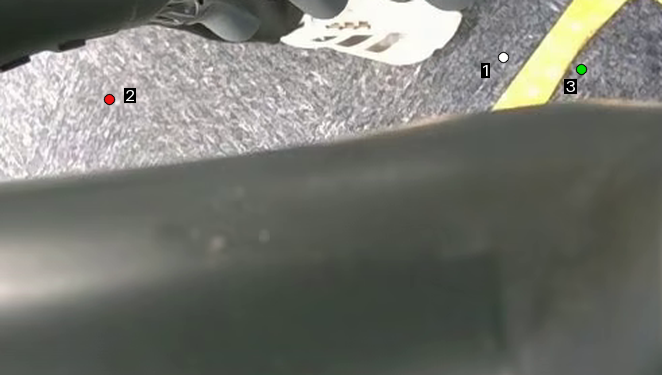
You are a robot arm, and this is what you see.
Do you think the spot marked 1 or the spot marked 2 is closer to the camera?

the spot marked 1

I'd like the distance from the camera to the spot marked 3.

59.7 cm

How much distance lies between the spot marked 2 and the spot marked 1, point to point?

69.6 cm

